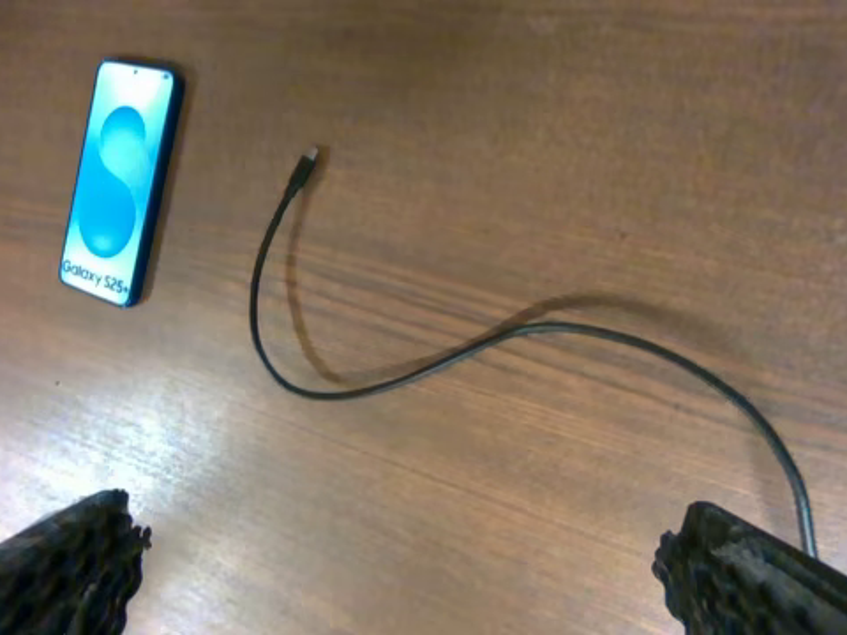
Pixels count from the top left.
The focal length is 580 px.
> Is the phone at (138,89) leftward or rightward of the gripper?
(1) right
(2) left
2
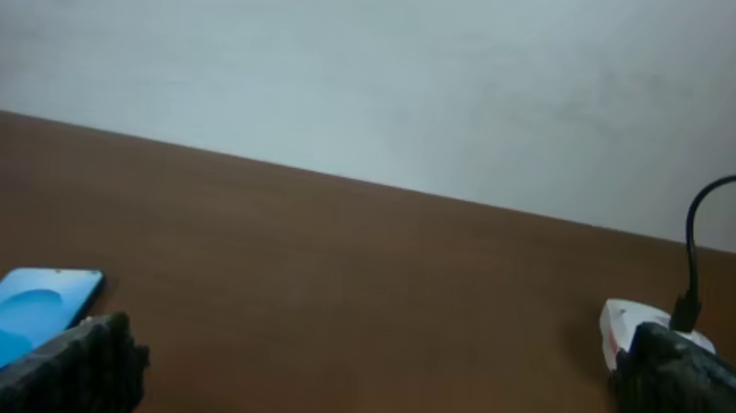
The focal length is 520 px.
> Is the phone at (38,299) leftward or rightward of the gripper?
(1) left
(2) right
1
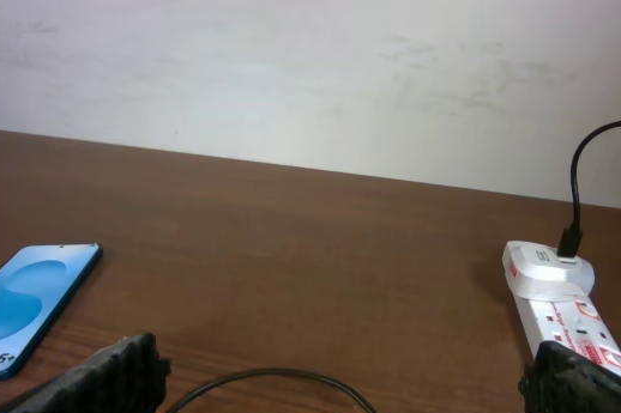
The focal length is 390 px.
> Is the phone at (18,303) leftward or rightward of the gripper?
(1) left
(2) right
1
